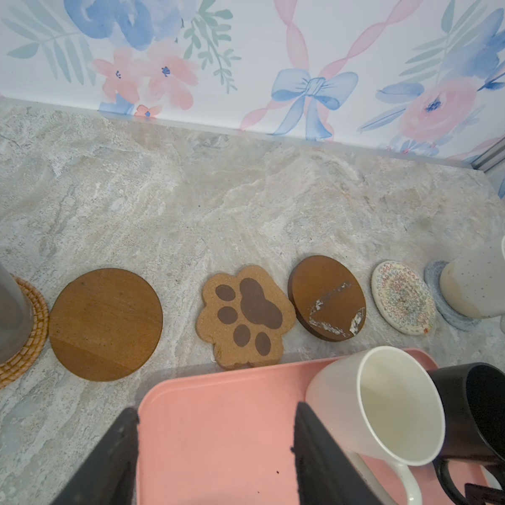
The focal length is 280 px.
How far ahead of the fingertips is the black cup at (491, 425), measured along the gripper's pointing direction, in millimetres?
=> 116 mm forward.
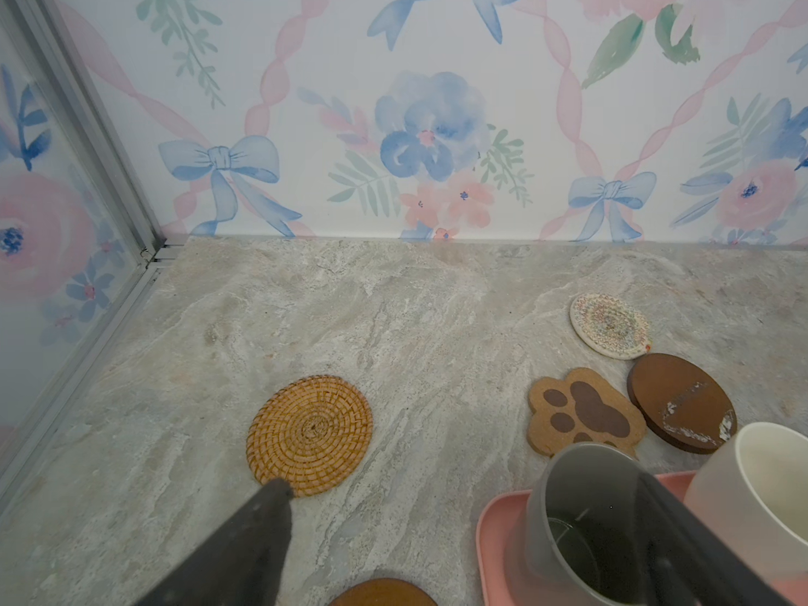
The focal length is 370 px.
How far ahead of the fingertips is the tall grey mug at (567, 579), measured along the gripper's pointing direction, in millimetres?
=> 40 mm forward.
